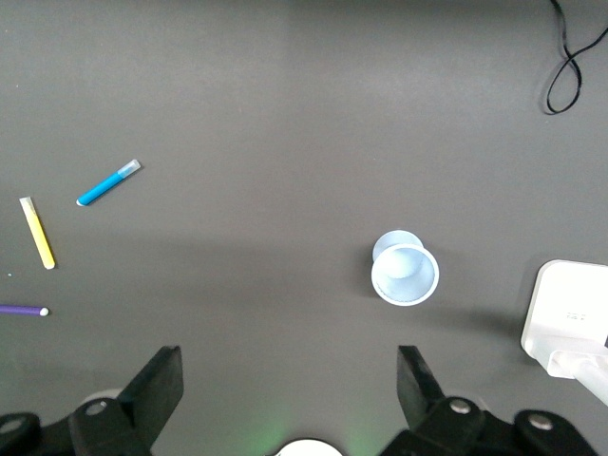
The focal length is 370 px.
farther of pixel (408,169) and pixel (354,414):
Pixel (354,414)
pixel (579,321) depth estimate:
22.6 inches
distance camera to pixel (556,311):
22.6 inches
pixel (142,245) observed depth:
25.1 inches
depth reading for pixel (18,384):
28.9 inches
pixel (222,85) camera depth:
22.2 inches
